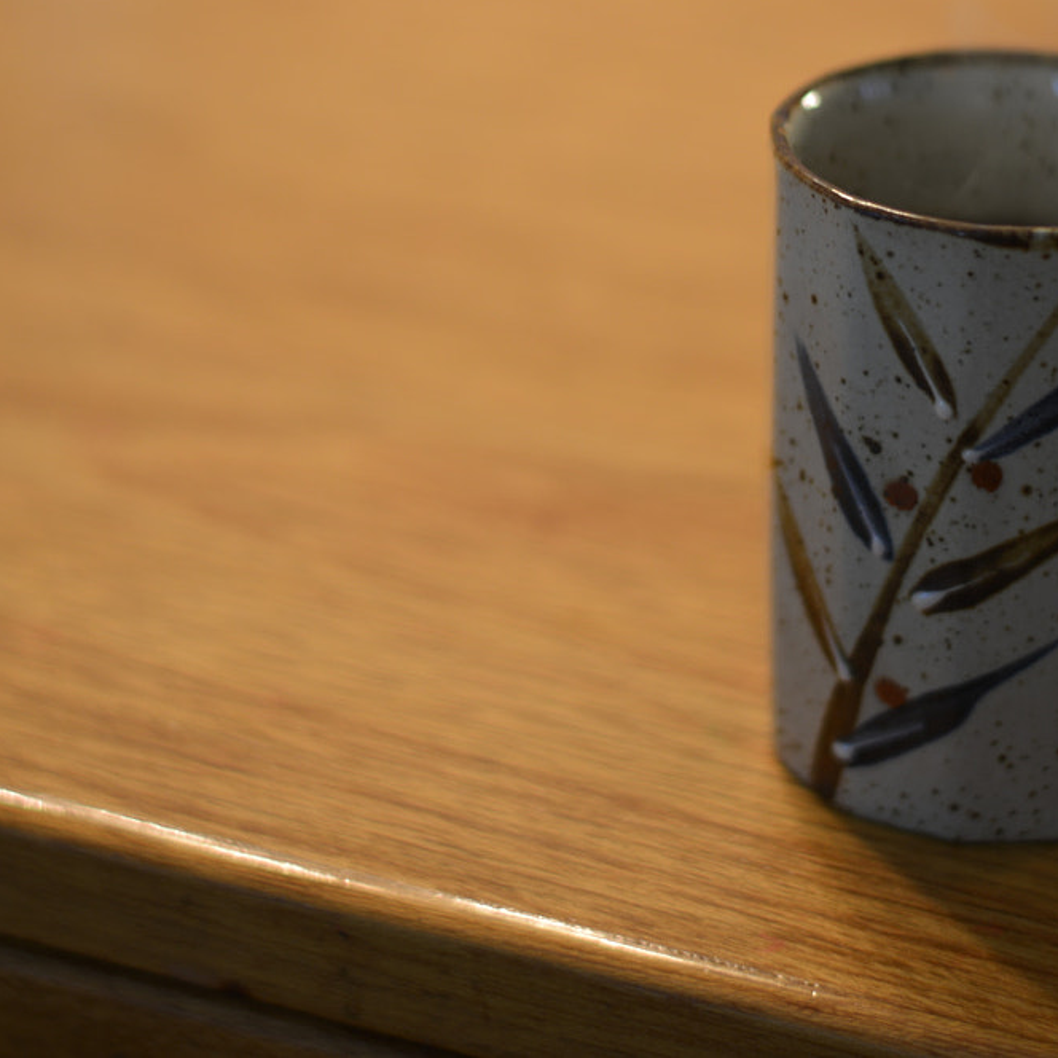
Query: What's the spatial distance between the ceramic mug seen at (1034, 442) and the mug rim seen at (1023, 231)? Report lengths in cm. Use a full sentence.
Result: The distance from the ceramic mug seen at (1034, 442) to the mug rim seen at (1023, 231) is 3.6 cm.
